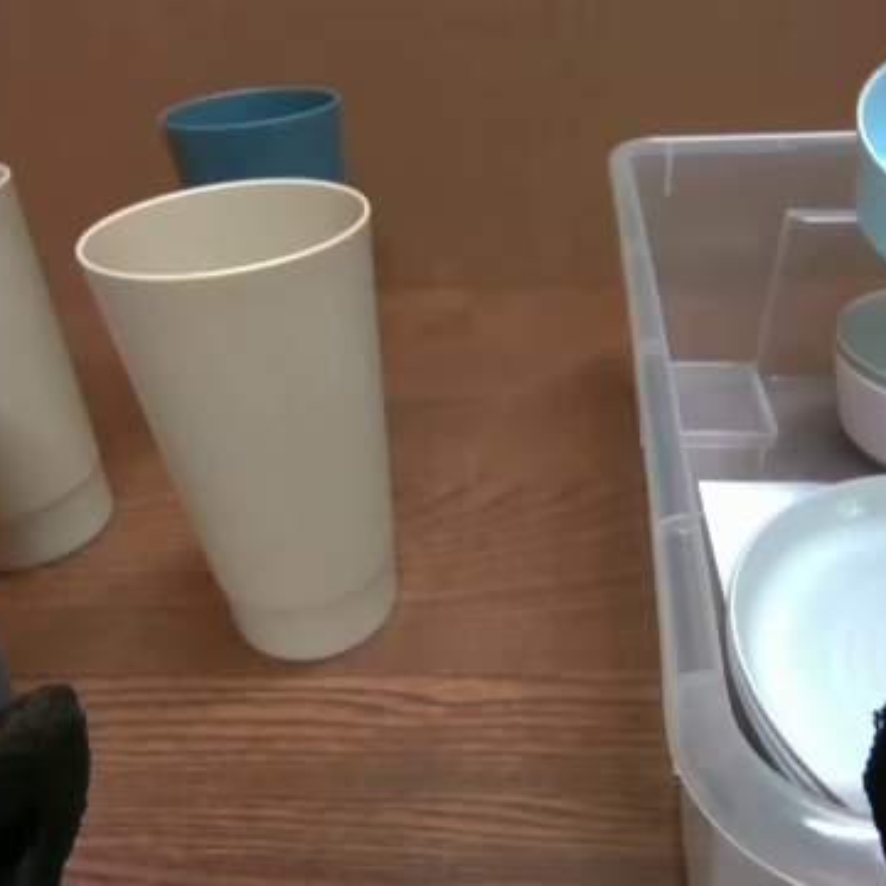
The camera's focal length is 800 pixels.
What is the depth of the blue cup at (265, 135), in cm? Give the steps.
True size ≈ 8.0 cm
Edges: (169, 138), (338, 133)
Size in pixels = √((338 - 169)² + (138 - 133)²) = 169 px
Depth = focal length · true size / size in pixels = 800 · 8.0 / 169 = 37.9 cm
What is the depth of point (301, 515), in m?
0.269
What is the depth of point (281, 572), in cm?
28.3
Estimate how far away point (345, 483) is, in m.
0.273
